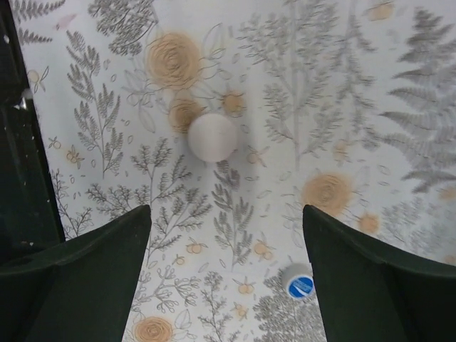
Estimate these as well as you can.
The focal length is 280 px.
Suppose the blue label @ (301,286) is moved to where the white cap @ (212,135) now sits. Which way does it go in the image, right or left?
Left

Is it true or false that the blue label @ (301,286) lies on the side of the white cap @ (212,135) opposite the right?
False

